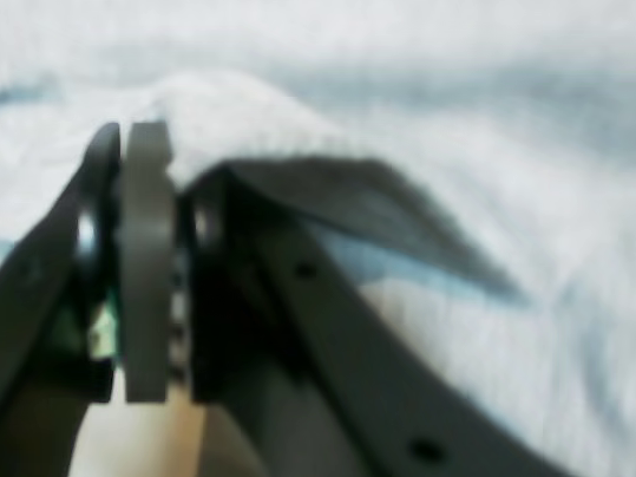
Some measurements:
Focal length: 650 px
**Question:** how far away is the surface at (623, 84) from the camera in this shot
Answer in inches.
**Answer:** The depth is 6.4 inches.

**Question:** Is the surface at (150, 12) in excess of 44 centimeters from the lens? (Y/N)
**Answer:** N

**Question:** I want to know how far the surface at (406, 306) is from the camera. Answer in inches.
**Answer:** About 6.6 inches from the camera.

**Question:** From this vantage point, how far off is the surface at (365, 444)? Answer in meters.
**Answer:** I'd say 0.061 meters.

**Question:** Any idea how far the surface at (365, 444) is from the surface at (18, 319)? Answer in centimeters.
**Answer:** That's roughly 4.1 centimeters.

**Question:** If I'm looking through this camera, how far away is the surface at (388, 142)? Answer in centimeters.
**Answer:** The surface at (388, 142) sits about 17.3 centimeters away.

